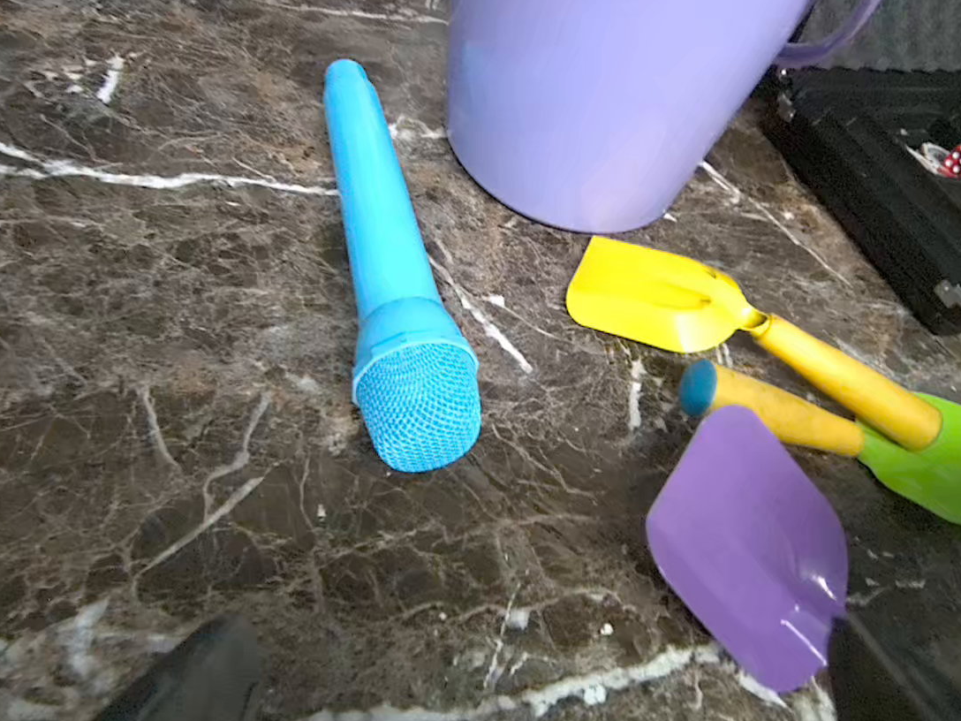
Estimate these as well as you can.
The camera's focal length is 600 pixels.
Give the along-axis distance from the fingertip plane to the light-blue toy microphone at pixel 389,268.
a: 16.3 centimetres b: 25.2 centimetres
a
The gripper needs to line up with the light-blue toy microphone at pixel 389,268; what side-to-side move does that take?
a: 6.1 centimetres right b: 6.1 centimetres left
b
